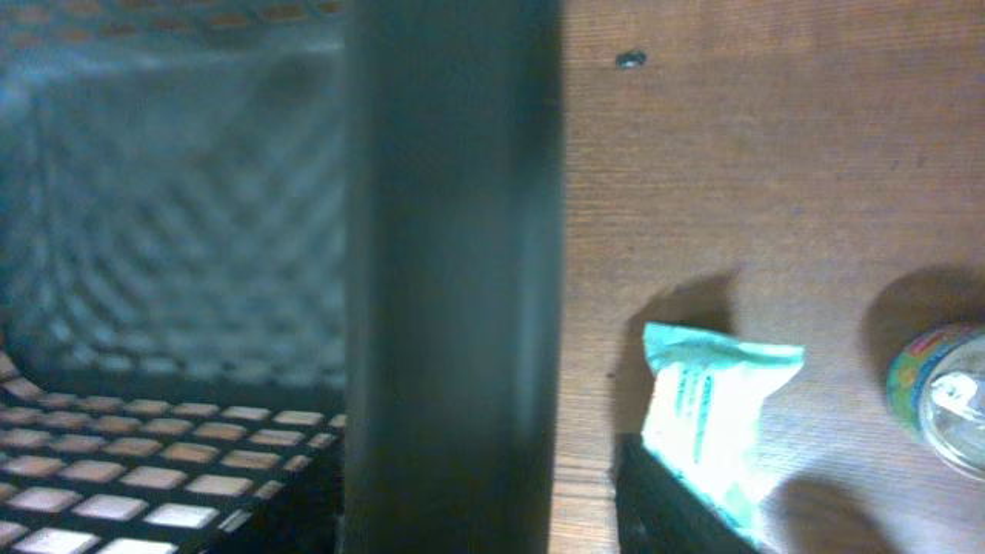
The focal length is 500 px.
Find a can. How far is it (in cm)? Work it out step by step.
Position in the image: (934, 383)
Edge pixels: (936, 330), (936, 453)
Size in the image = 453 − 330 = 123 px
Real size ≈ 6.4 cm
Distance from the camera = focal length × real size ÷ size in the image = 500 × 6.4 ÷ 123 = 26.0 cm
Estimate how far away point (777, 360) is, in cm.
25.1
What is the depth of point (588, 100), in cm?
30.4
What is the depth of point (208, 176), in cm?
32.2
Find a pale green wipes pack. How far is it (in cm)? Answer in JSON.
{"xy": [719, 374], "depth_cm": 26.0}
